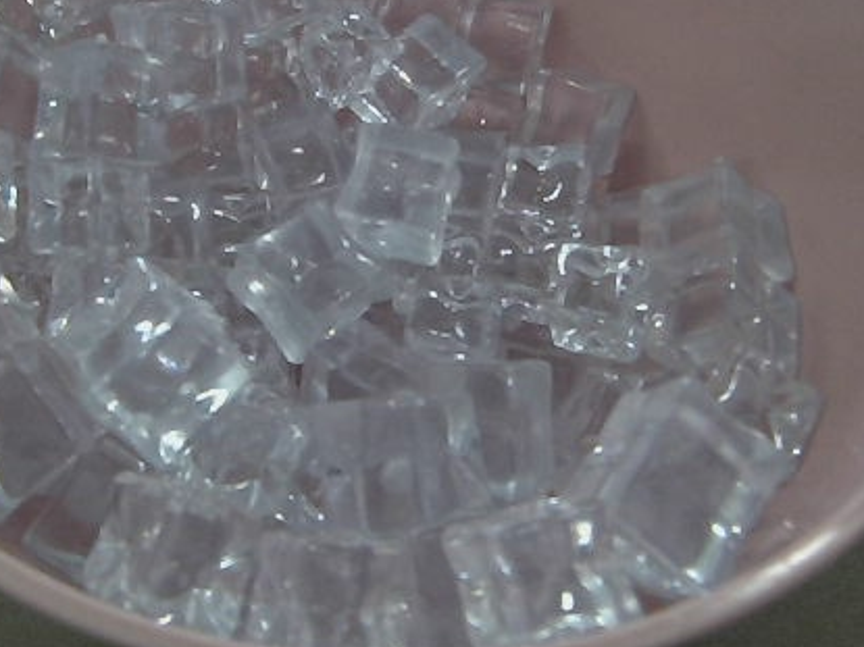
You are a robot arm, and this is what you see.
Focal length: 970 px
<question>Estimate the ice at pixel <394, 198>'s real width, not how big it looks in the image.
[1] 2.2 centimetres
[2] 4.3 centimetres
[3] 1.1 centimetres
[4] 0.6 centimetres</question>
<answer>1</answer>
